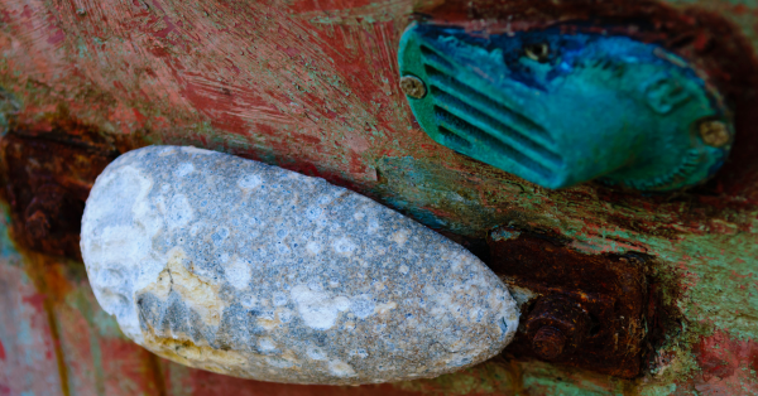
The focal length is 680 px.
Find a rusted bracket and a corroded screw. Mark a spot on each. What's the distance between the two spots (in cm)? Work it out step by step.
Rusted bracket: pixel (574, 302), depth ≈ 27.9 cm
Corroded screw: pixel (556, 327), depth ≈ 27.7 cm
Gap across the image ≈ 1.3 cm
Depth gap = 27.9 − 27.7 = 0.2 cm
Total distance = √(gap across the image² + depth gap²) = √(1.3² + 0.2²) = 1.3 cm
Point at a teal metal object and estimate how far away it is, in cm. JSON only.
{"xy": [566, 106], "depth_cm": 22.1}
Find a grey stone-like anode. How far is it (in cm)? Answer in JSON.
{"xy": [282, 275], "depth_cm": 28.3}
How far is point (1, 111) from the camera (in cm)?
39.2
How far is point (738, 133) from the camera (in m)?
0.222
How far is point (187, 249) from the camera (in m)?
0.292
